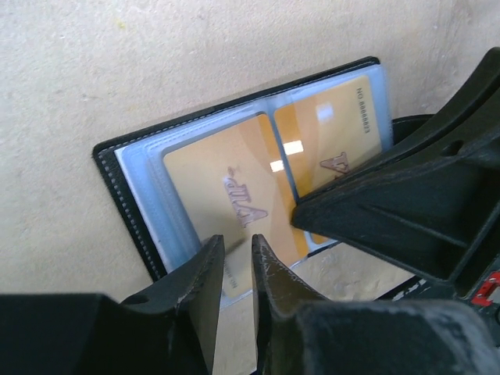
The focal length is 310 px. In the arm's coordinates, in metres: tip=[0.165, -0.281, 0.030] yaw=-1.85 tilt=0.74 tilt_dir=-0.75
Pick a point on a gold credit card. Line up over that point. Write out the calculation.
Gold credit card: pixel (228, 176)
Spot straight below the gripper: (231, 235)
Gap right in the picture ≈ -0.002 m
Gap up in the picture ≈ 0.031 m
Picture right, in the arm's axes = (cos(yaw), sin(yaw)) = (cos(-1.85), sin(-1.85)) = (-0.276, -0.961)
Picture up, in the arm's axes = (-sin(yaw), cos(yaw)) = (0.961, -0.276)
Move = gap right × picture right + gap up × picture up = -0.002 × (-0.276, -0.961) + 0.031 × (0.961, -0.276) = (0.030, -0.007) m
New position = tip + move = (0.165, -0.281) + (0.030, -0.007) = (0.195, -0.288) m
Length of the move = √(0.030² + (-0.007)²) = 0.031 m
Lined up already (within 0.02 m)? 0.031 ≥ 0.02, so no
